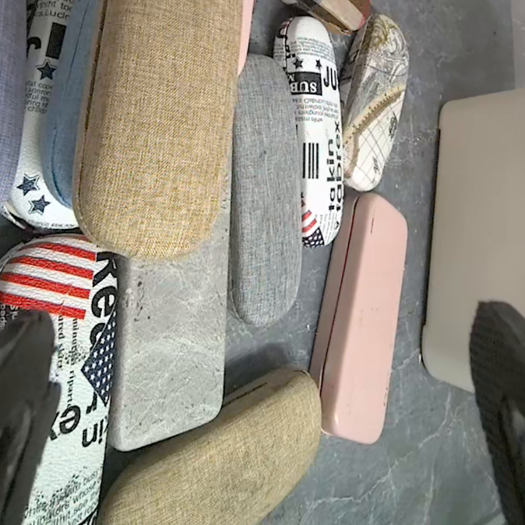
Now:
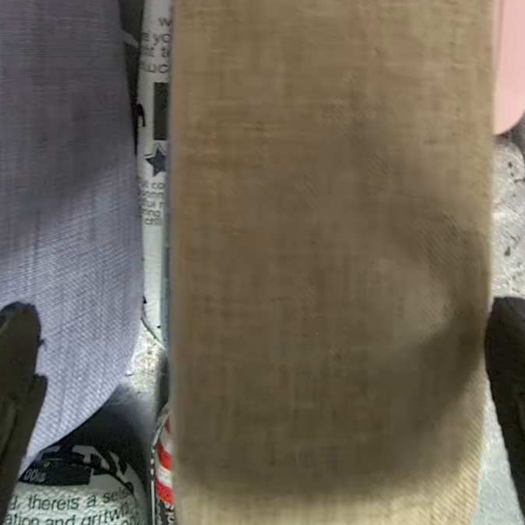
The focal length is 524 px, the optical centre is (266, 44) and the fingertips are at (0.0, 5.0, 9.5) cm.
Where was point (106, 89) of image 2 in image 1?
[23, 16]
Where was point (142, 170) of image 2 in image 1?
[32, 74]
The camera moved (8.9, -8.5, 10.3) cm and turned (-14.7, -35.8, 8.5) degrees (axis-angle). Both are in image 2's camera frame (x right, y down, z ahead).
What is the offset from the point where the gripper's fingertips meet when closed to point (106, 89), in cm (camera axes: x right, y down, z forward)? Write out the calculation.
Match in image 1: (23, 16)
Lens distortion: small
Corrected for the turn = (23, 16) rotated by (14.7, 35.8, -8.5) degrees = (353, -109)
Disparity in x = 353 - 106 = 247 px
Pixels from centre = 353 - 266 = 87 px
Depth = (focal length * move right - pixels from centre * move ahead) / disparity = (524 * 8.9 - 87 * 10.3) / 247 = (4663.6 - 896.1) / 247 = 3767.5 / 247 = 15.3 cm
Right of the camera = (x - centre x) * depth / focal length = (106 - 266) * 15.3 / 524 = -4.7 cm
Down from the camera = (y - centre y) * depth / focal length = (89 - 44) * 15.3 / 524 = 1.3 cm
Offset = (right, down, depth) - fingertips = (-4.7, 1.3, 15.3) - (0.0, 5.0, 9.5) = (-4.7, -3.7, 5.8) cm
Between the fingers? no
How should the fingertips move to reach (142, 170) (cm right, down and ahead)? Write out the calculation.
Match in image 1: (32, 74)
Lens distortion: small
Corrected for the turn = (32, 74) rotated by (14.7, 35.8, -8.5) degrees = (371, -55)
Disparity in x = 371 - 142 = 229 px
Pixels from centre = 371 - 266 = 105 px
Depth = (focal length * move right - pixels from centre * move ahead) / disparity = (524 * 8.9 - 105 * 10.3) / 229 = (4663.6 - 1081.5) / 229 = 3582.1 / 229 = 15.6 cm
Right of the camera ≈ -3.7 cm
Down from the camera ≈ 3.5 cm
Offset = (right, down, depth) - fingertips = (-3.7, 3.5, 15.6) - (0.0, 5.0, 9.5) = (-3.7, -1.5, 6.1) cm
Between the fingers? no
